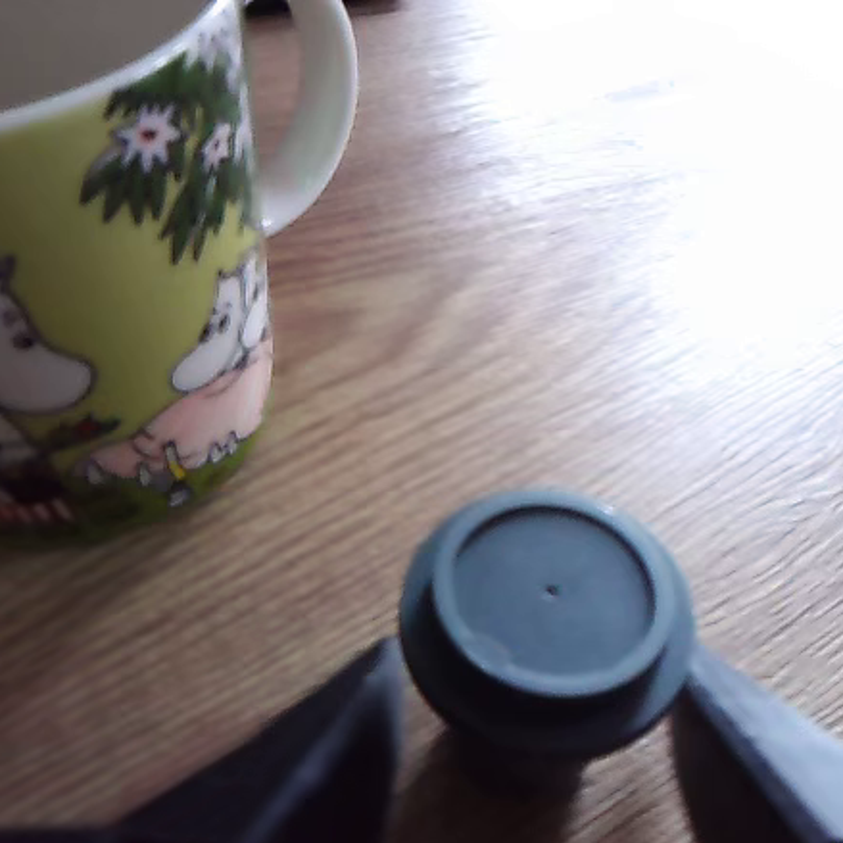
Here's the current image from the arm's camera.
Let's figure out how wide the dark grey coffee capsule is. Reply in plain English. Probably around 0.03 metres.
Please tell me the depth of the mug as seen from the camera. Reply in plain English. 0.10 metres, roughly.
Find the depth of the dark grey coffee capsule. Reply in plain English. Estimated at 0.10 metres.
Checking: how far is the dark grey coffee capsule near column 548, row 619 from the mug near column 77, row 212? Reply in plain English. approx 0.07 metres
